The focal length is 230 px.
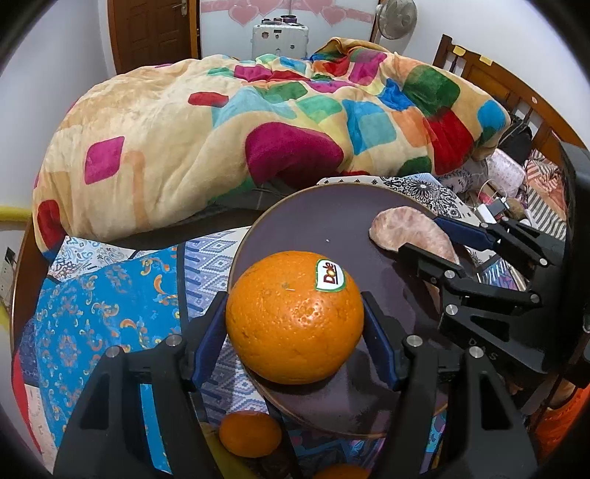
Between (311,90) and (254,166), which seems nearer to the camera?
(254,166)

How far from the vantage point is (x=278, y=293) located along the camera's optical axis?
0.280 feet

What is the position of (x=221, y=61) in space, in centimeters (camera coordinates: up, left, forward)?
(58.5, 24.9, 55.4)

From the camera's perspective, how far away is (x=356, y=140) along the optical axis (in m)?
0.386

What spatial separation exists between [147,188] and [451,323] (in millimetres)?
368

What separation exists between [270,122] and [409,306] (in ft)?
0.911

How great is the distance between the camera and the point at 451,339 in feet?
0.296

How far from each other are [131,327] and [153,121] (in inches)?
13.63

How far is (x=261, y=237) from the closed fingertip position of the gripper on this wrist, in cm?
5.1

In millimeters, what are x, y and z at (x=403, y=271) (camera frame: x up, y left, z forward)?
(-26, -85, 162)

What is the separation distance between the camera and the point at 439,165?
423mm

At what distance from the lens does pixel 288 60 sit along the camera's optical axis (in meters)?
0.656

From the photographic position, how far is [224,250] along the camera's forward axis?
169 mm

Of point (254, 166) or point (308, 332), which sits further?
point (254, 166)

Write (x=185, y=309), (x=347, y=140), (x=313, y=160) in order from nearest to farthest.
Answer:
(x=185, y=309), (x=313, y=160), (x=347, y=140)

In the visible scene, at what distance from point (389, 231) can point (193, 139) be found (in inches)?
12.28

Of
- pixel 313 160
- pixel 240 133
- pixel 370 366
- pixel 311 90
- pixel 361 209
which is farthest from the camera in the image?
pixel 311 90

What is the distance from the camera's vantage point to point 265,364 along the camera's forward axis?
0.269ft

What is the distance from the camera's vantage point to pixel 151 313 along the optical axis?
134 millimetres

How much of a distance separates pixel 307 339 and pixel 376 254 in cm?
11.2

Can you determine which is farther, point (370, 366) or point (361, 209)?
point (361, 209)

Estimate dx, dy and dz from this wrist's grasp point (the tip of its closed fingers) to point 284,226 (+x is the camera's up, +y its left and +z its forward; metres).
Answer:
(0.043, 0.008, 0.040)

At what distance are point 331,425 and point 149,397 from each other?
0.117 m

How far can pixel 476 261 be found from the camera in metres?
0.170

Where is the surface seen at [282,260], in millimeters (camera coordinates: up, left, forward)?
(-10, 6, 101)

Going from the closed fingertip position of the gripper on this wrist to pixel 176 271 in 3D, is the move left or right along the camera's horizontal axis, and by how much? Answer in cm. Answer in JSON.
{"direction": "left", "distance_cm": 9.2}

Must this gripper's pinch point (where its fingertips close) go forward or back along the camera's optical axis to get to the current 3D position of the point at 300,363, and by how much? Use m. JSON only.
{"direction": "back", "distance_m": 0.051}
